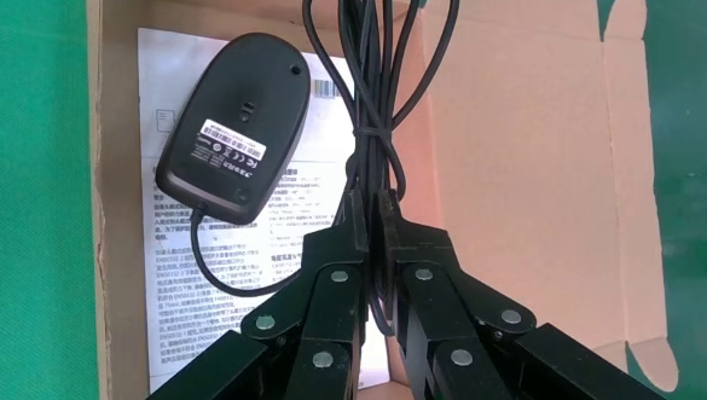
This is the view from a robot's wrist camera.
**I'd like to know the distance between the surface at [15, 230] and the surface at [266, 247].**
Approx. 12 centimeters

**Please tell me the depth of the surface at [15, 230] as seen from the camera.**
Approx. 23 centimeters

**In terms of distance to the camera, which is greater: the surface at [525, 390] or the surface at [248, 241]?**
The surface at [248, 241]

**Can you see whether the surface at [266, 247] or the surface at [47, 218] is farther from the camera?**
The surface at [266, 247]

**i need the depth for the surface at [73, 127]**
Approx. 25 centimeters

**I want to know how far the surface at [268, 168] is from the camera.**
Approx. 26 centimeters

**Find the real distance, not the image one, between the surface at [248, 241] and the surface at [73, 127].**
Approx. 10 centimeters

